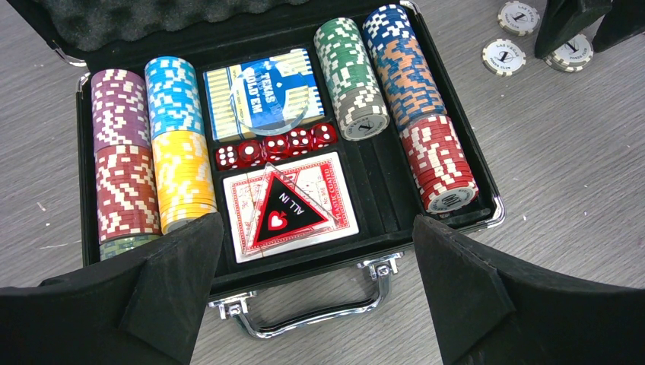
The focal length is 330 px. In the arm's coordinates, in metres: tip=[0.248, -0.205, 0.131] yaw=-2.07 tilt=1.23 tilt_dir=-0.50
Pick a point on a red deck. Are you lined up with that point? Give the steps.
Red deck: at (344, 200)
Spot straight below the gripper: (319, 249)
Gap right in the picture ~ 0.019 m
Gap up in the picture ~ 0.039 m
Picture right, in the arm's axes = (cos(yaw), sin(yaw)) = (cos(-2.07), sin(-2.07)) = (-0.479, -0.878)
Picture up, in the arm's axes = (-sin(yaw), cos(yaw)) = (0.878, -0.479)
Move = gap right * picture right + gap up * picture up = 0.019 * (-0.479, -0.878) + 0.039 * (0.878, -0.479) = (0.025, -0.035) m
Target = tip + move = (0.248, -0.205) + (0.025, -0.035) = (0.273, -0.240) m
Length of the move = sqrt(0.025**2 + (-0.035)**2) = 0.043 m
Lined up (within 0.02 m)? 0.043 >= 0.02, so no
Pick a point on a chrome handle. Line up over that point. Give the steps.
Chrome handle: at (310, 318)
Spot straight below the gripper: (319, 249)
Gap right in the picture ~ -0.007 m
Gap up in the picture ~ -0.044 m
Picture right, in the arm's axes = (cos(yaw), sin(yaw)) = (cos(-2.07), sin(-2.07)) = (-0.479, -0.878)
Picture up, in the arm's axes = (-sin(yaw), cos(yaw)) = (0.878, -0.479)
Move = gap right * picture right + gap up * picture up = -0.007 * (-0.479, -0.878) + (-0.044) * (0.878, -0.479) = (-0.035, 0.027) m
Target = tip + move = (0.248, -0.205) + (-0.035, 0.027) = (0.213, -0.178) m
Length of the move = sqrt((-0.035)**2 + 0.027**2) = 0.044 m
Lined up to begin with (within 0.02 m)? 0.044 >= 0.02, so no
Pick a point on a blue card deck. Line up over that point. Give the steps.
Blue card deck: at (262, 91)
Spot straight below the gripper: (319, 249)
Gap right in the picture ~ -0.045 m
Gap up in the picture ~ 0.127 m
Picture right, in the arm's axes = (cos(yaw), sin(yaw)) = (cos(-2.07), sin(-2.07)) = (-0.479, -0.878)
Picture up, in the arm's axes = (-sin(yaw), cos(yaw)) = (0.878, -0.479)
Move = gap right * picture right + gap up * picture up = -0.045 * (-0.479, -0.878) + 0.127 * (0.878, -0.479) = (0.133, -0.021) m
Target = tip + move = (0.248, -0.205) + (0.133, -0.021) = (0.381, -0.226) m
Length of the move = sqrt(0.133**2 + (-0.021)**2) = 0.135 m
Lined up to begin with (within 0.02 m)? 0.135 >= 0.02, so no
